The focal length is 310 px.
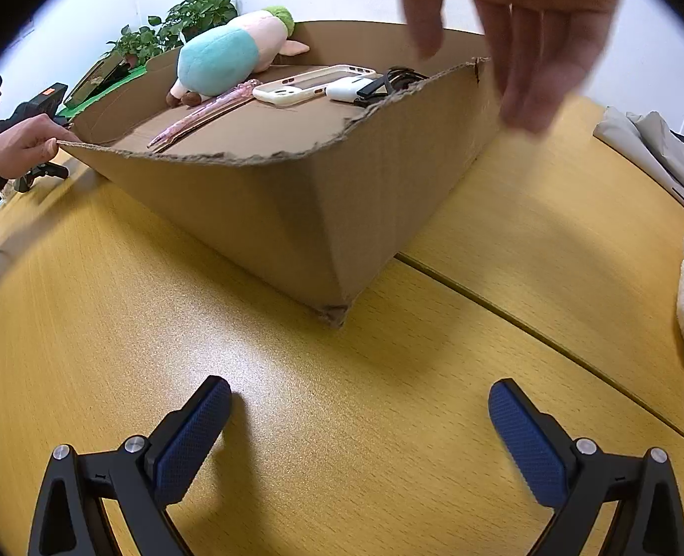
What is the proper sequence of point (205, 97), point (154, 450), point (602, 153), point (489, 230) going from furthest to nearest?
point (205, 97), point (602, 153), point (489, 230), point (154, 450)

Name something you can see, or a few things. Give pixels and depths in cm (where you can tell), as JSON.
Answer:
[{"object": "pink strip", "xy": [198, 119], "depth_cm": 24.6}, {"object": "phone case", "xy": [312, 84]}]

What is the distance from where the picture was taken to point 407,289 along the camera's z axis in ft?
0.44

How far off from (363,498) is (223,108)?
329 mm

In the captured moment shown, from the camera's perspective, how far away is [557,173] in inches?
7.57

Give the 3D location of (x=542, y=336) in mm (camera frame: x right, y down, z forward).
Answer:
(89, 26, 114)

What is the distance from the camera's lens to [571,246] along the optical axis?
145 mm

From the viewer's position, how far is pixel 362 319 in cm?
12.7

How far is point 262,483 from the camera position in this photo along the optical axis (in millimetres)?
88

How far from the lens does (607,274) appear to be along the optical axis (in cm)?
13.1

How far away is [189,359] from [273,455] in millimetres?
56

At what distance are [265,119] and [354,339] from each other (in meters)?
0.22

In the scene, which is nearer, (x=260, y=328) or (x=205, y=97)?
(x=260, y=328)

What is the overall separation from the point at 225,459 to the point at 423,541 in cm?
7.6

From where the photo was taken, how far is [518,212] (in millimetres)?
163

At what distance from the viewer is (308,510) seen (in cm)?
8.2

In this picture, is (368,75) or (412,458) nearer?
(412,458)

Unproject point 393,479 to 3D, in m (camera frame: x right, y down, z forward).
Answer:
(0.017, 0.068, 0.087)
